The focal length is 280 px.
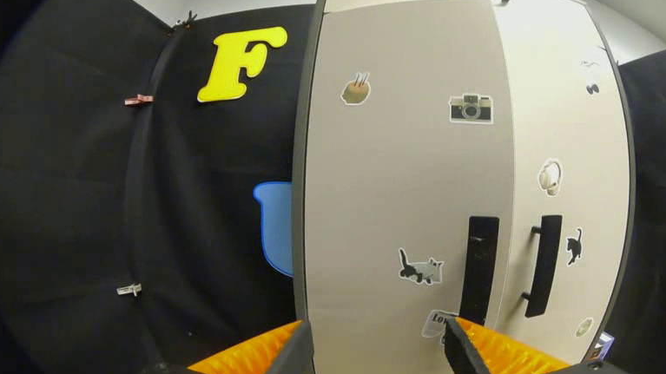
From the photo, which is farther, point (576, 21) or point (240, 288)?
point (240, 288)

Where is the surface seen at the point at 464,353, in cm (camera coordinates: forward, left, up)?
(9.4, -5.6, -8.7)

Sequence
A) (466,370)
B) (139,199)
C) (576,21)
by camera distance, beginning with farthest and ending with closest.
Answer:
(139,199) → (576,21) → (466,370)

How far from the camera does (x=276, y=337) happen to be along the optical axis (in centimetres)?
12.1

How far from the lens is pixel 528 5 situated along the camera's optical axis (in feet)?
0.93

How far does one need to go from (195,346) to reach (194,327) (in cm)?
9.9

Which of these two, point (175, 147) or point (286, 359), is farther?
point (175, 147)

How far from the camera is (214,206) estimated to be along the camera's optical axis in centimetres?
81.6

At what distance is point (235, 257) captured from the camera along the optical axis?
80.4 cm

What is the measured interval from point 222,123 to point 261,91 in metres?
0.17

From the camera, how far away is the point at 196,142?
0.82m

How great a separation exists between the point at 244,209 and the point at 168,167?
31.9cm

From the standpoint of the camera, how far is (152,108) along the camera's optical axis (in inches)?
32.67

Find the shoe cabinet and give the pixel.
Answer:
[464, 200]

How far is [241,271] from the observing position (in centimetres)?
80.1

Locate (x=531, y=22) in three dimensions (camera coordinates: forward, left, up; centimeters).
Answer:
(28.2, -30.0, 31.0)

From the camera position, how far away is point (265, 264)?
2.630ft

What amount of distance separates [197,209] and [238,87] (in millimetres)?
458
